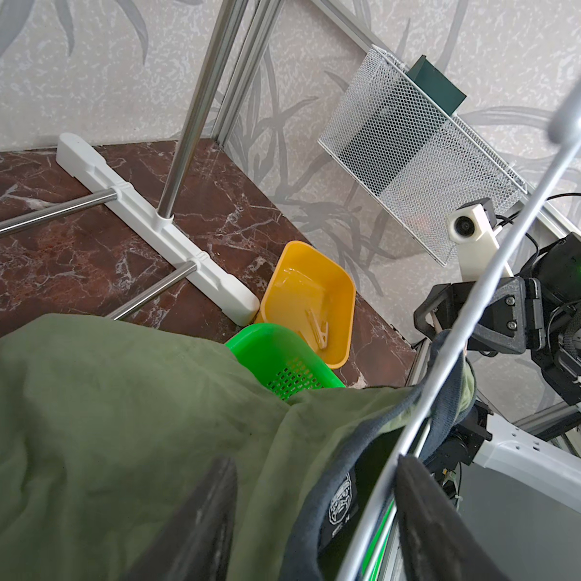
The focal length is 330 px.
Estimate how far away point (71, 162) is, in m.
0.50
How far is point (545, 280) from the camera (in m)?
0.35
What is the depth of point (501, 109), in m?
0.59
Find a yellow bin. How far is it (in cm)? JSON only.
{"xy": [308, 301], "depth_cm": 64.8}
